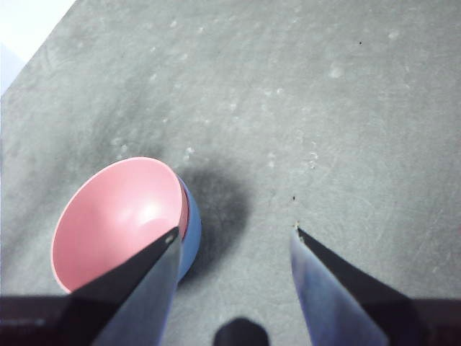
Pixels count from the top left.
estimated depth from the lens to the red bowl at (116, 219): 39.3 cm.
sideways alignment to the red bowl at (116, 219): Left 14.4 cm.
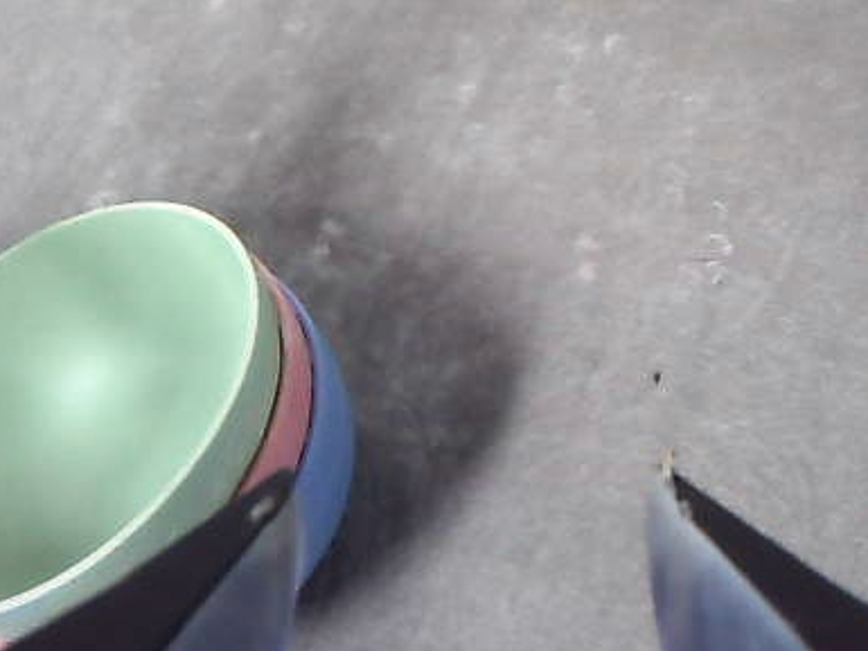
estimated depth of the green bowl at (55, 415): 37.7 cm.
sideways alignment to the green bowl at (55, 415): Left 15.5 cm.
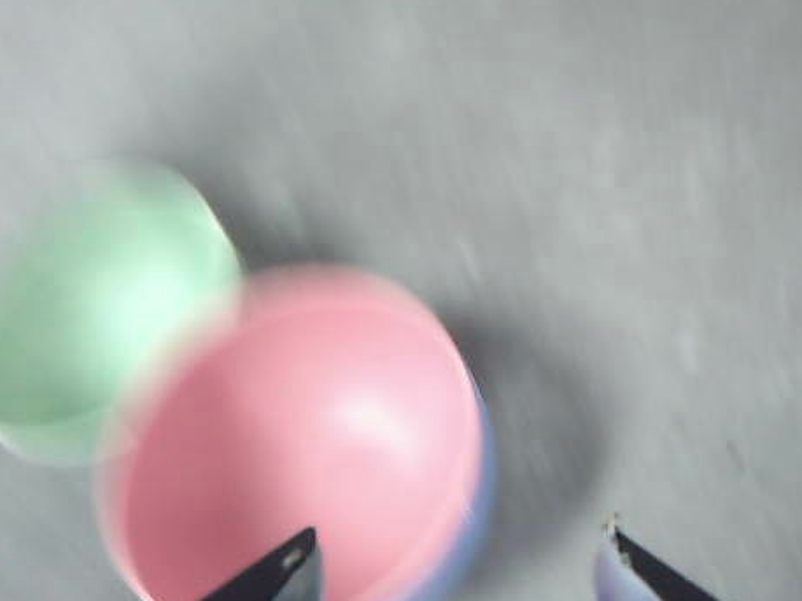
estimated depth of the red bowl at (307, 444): 38.8 cm.
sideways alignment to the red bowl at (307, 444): Left 7.5 cm.
